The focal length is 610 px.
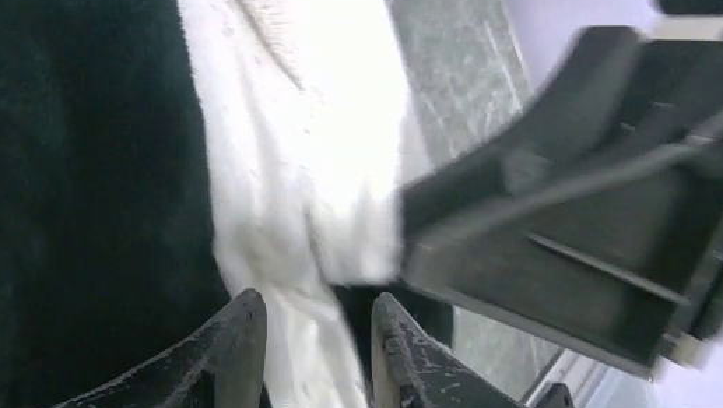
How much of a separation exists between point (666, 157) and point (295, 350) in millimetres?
110

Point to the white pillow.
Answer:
(304, 155)

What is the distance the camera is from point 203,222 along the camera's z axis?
0.152 m

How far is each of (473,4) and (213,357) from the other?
20.40 inches

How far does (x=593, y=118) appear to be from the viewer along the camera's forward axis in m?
0.200

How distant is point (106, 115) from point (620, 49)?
16.3 cm

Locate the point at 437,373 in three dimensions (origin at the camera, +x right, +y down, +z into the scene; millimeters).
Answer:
(11, 26, 92)

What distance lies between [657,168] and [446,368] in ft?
0.315

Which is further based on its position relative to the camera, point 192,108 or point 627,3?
point 627,3

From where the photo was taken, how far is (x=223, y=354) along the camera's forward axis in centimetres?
9.9

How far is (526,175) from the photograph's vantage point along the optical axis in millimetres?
182

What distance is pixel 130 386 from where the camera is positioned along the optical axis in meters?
0.085

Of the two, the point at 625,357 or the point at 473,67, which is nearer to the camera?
the point at 625,357

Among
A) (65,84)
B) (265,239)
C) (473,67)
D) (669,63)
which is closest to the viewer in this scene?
(65,84)

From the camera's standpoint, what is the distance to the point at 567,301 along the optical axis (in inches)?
6.43

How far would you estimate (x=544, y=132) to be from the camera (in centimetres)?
19.4

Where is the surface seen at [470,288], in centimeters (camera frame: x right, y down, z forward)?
(2.7, 2.1, 15.2)

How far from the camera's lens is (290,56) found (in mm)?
167
